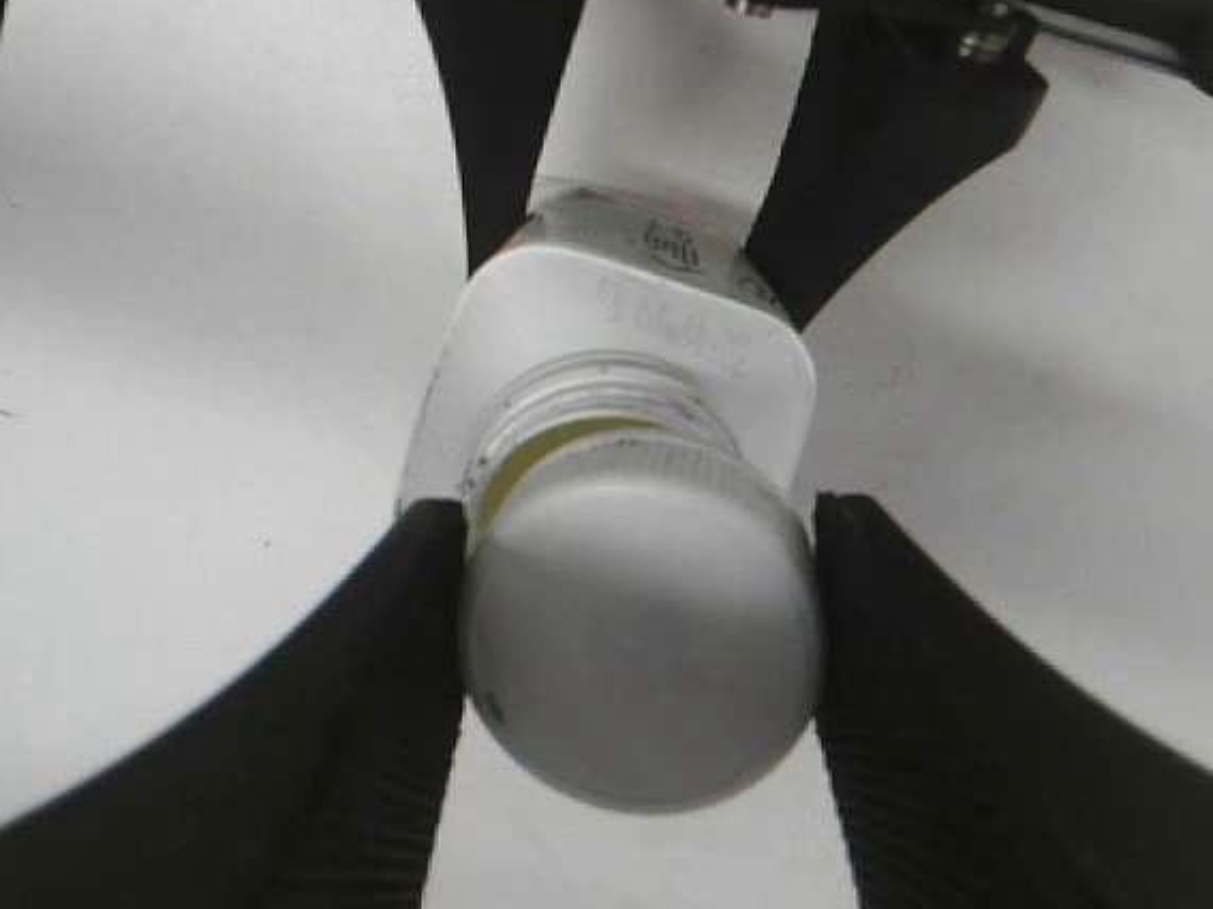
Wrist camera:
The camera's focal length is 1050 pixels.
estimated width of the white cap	3.7 cm
